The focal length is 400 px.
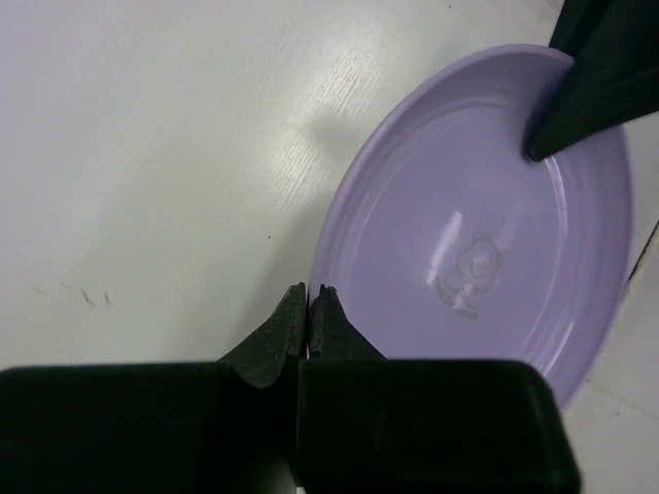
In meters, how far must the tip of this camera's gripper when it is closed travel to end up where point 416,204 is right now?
0.061

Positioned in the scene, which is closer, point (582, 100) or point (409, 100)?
point (409, 100)

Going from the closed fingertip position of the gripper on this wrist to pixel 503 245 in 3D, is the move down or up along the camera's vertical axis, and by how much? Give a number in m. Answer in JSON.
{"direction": "up", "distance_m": 0.020}

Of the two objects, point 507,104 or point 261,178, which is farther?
point 261,178

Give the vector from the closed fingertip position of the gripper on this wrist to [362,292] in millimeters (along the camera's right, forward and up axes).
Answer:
(19, 17, 0)

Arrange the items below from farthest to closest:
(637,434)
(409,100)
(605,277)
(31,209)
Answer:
(637,434) > (31,209) > (605,277) > (409,100)

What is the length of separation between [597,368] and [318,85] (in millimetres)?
418

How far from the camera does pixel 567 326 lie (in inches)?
8.87

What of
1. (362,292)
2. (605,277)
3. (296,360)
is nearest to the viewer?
(296,360)

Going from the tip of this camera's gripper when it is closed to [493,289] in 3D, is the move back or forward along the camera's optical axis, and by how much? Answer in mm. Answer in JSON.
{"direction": "forward", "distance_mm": 54}

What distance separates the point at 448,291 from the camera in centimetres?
19.0

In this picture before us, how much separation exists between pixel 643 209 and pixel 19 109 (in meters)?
0.619

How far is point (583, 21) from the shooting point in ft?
0.549

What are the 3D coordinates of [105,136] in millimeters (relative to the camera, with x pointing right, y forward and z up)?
(-201, 352, 98)

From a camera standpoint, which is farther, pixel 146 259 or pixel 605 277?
pixel 146 259

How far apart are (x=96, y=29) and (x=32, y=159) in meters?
0.125

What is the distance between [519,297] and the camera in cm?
21.3

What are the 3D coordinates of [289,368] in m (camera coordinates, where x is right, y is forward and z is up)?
(-0.008, 0.077, -0.023)

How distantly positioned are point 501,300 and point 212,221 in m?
0.261

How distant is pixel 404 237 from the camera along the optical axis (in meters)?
0.172

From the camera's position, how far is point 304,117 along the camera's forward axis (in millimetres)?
376

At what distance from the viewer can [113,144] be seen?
353 millimetres

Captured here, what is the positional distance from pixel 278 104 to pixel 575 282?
0.282 meters

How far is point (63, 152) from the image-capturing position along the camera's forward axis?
0.348 meters

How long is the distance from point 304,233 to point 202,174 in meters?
0.107

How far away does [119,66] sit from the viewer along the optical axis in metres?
0.351

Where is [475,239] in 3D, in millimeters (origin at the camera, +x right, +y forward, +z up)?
(68, 194, 4)
